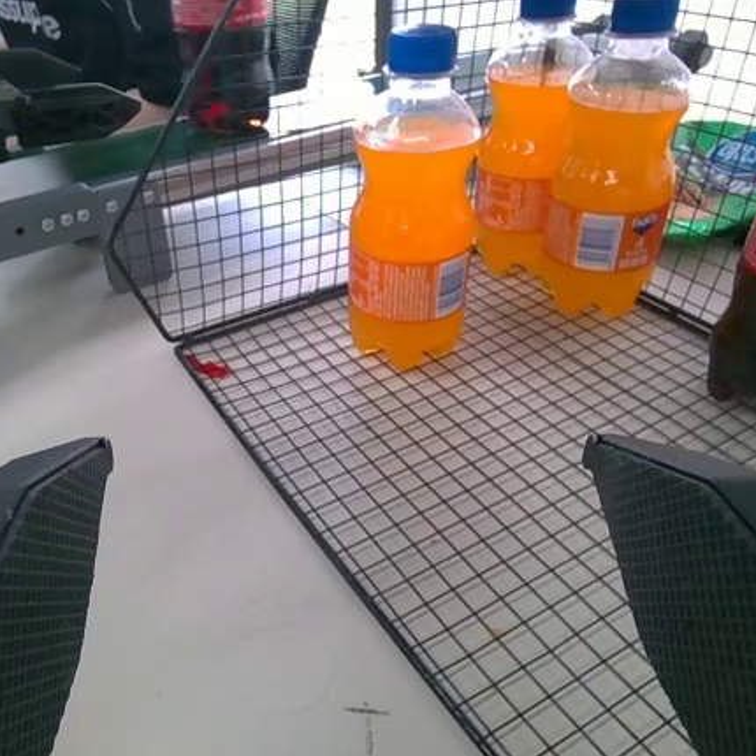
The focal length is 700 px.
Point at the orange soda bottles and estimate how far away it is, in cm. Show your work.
Pixel: (412, 220)
Opposite edges: (359, 194), (467, 200)
Apparent size = sqrt((467 - 359)**2 + (200 - 194)**2) = 108 px
Real size ~ 5.2 cm
Distance from the camera = focal length * real size / apparent size = 700 * 5.2 / 108 = 33.7 cm
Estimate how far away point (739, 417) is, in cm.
33.7
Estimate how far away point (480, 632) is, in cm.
25.8
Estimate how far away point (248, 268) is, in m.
0.48
